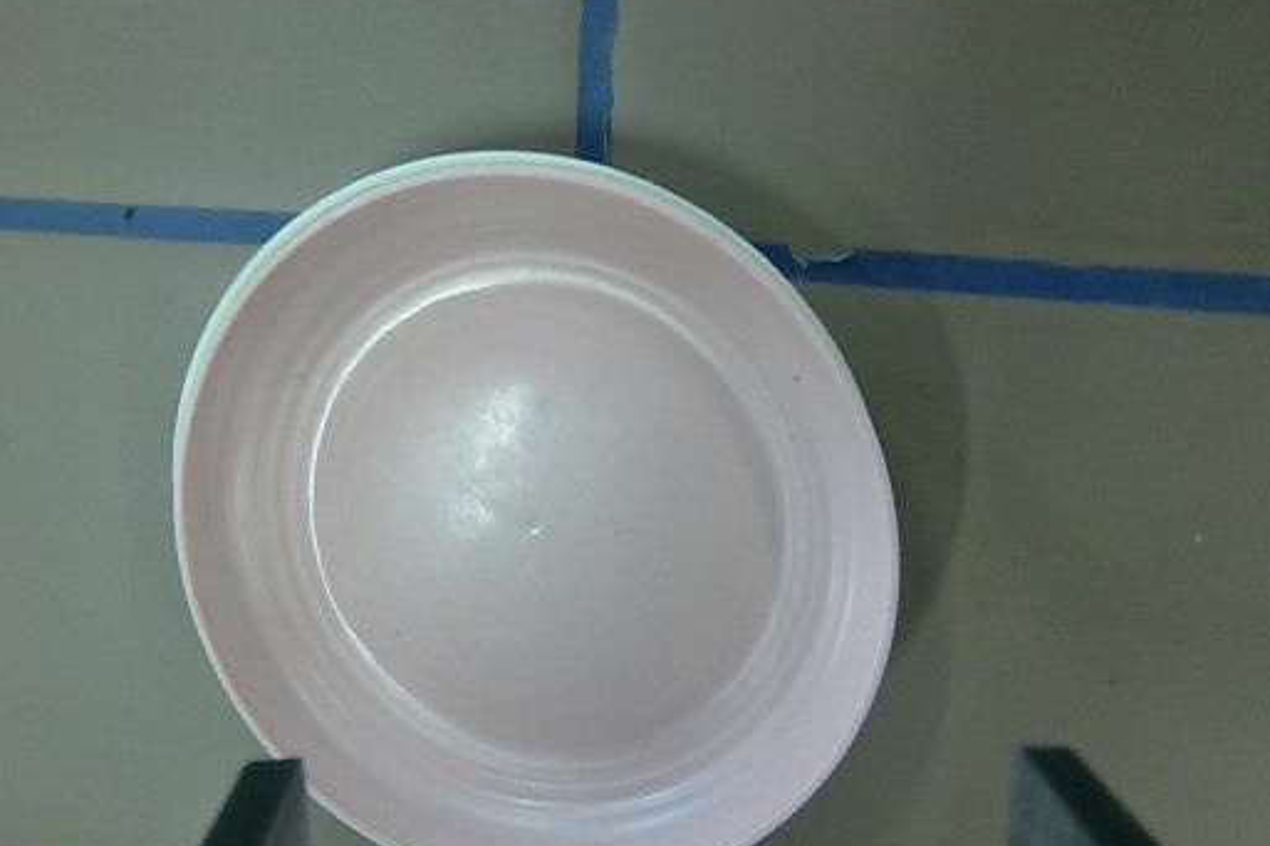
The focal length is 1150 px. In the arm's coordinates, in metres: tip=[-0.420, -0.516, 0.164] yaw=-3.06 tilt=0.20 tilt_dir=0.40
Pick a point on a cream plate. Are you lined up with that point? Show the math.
Cream plate: pixel (535, 518)
Going straight down, the gripper lands at: (723, 470)
Offset right in the image: about -0.055 m
Offset up in the image: about -0.018 m
Image right, in the arm's axes = (cos(yaw), sin(yaw)) = (cos(-3.06), sin(-3.06)) = (-0.997, -0.082)
Image up, in the arm's axes = (-sin(yaw), cos(yaw)) = (0.082, -0.997)
Move = offset right * image right + offset up * image up = -0.055 * (-0.997, -0.082) + (-0.018) * (0.082, -0.997) = (0.053, 0.022) m
New position = tip + move = (-0.420, -0.516) + (0.053, 0.022) = (-0.367, -0.494) m
Length of the move = sqrt(0.053^2 + 0.022^2) = 0.057 m
Lined up (within 0.02 m)? 0.057 >= 0.02, so no
